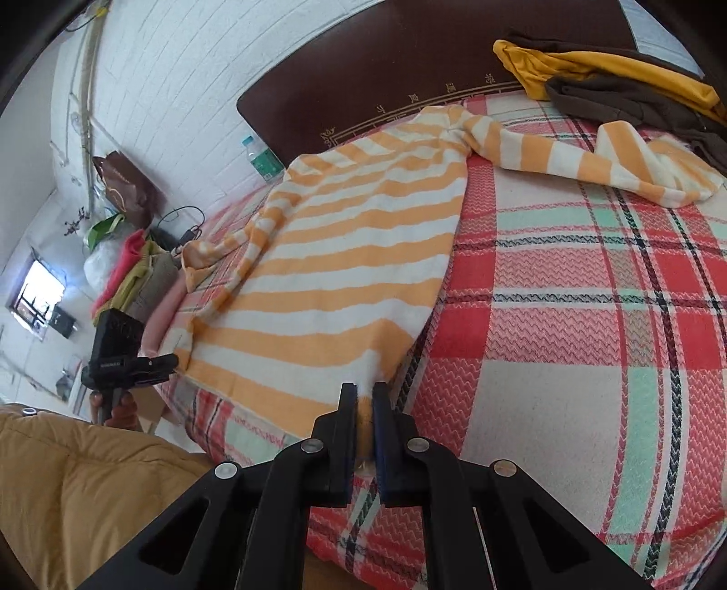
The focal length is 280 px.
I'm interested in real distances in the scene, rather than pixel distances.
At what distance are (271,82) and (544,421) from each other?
0.70 meters

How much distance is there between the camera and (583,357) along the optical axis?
0.11 meters

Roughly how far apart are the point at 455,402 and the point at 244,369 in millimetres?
200

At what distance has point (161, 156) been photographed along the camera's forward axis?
69.4 centimetres

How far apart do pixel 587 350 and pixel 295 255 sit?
0.29m

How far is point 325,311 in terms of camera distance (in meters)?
0.23

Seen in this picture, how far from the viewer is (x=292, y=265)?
303 millimetres

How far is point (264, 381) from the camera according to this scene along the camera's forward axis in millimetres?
229

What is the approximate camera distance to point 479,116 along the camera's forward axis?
21.9 centimetres

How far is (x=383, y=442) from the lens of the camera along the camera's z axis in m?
0.09

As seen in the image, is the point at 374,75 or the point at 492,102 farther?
the point at 374,75

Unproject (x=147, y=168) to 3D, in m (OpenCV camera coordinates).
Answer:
(-0.871, -0.596, 0.755)

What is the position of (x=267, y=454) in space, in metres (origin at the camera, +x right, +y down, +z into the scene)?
(-0.073, 0.105, 0.186)

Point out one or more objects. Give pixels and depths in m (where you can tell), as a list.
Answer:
- bottle (261,159): 0.608 m
- plaid bed cover (568,317): 0.128 m
- dark headboard (386,81): 0.376 m
- tan quilted jacket (91,489)
- orange-and-white striped sweater (358,254): 0.251 m

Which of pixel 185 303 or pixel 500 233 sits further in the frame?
pixel 185 303

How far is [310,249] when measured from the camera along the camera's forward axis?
0.992 ft

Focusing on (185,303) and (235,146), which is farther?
(235,146)
